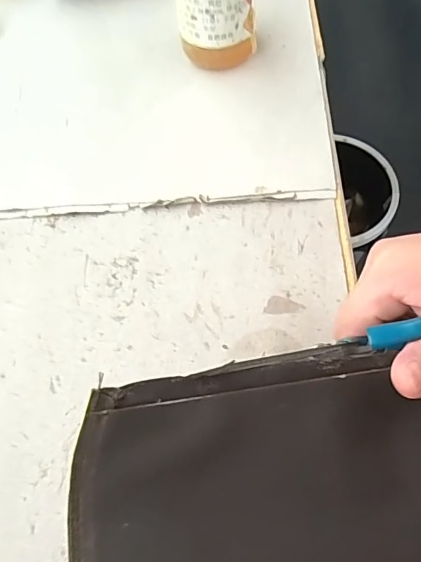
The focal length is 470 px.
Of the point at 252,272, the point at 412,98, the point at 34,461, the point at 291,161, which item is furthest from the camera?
the point at 412,98

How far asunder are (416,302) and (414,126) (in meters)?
1.575

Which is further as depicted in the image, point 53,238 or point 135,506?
point 53,238

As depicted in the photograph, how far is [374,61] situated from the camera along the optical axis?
1.639m

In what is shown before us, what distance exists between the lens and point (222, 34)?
379mm

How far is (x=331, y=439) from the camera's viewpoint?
0.185 metres

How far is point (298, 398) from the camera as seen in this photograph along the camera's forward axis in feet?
0.633

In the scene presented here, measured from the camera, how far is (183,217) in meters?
0.352

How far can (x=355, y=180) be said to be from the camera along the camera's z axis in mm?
968

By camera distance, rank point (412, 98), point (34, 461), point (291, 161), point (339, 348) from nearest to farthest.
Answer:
point (339, 348), point (34, 461), point (291, 161), point (412, 98)

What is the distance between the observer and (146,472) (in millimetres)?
173

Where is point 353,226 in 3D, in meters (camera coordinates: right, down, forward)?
(0.302, -0.116, 0.974)

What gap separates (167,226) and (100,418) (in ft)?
0.633

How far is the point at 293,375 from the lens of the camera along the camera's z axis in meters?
0.199

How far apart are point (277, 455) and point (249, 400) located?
2.3cm

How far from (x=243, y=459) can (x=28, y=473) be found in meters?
0.167

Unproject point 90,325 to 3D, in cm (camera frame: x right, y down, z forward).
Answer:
(-8.0, 3.0, 32.3)

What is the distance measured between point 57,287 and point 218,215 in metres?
0.125

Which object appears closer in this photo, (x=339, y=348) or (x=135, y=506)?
(x=135, y=506)

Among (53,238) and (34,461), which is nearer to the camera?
(34,461)

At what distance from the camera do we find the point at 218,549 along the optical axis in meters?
0.160

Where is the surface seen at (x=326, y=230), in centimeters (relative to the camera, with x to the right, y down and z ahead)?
(8.3, -3.6, 33.3)

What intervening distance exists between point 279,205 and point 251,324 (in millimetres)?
95
